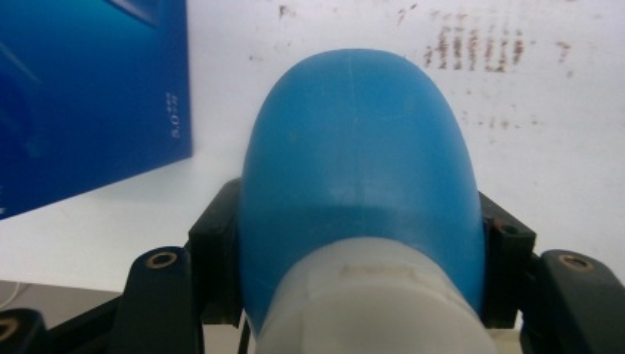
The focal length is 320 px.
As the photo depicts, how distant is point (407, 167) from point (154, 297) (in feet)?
0.191

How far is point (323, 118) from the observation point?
0.254 feet

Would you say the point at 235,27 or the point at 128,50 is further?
the point at 235,27

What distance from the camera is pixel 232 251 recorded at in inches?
3.05

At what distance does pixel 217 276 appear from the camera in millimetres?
76

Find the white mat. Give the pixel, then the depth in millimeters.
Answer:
(560, 133), 254 millimeters

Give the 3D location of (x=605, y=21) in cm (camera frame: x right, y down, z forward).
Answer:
(21.5, -11.5, 23.5)

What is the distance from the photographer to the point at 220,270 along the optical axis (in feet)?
0.246

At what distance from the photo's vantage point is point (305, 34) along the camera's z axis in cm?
24.9

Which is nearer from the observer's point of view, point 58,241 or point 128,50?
point 128,50

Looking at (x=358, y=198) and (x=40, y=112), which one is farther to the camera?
(x=40, y=112)

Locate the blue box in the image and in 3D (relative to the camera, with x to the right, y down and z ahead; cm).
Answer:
(81, 95), at (-10.9, -3.9, 15.0)

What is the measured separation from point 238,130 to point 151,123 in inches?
2.91

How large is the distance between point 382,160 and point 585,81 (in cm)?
26.9

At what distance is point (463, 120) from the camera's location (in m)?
0.256

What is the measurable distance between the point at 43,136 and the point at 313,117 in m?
0.124

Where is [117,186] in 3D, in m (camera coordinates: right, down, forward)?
(-0.176, 0.008, 0.287)

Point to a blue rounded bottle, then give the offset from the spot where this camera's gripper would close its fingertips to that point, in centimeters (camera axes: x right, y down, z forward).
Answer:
(354, 148), offset (0.0, -1.4, -4.0)

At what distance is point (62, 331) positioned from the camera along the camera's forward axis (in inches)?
2.44

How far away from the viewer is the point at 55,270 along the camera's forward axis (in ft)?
1.019
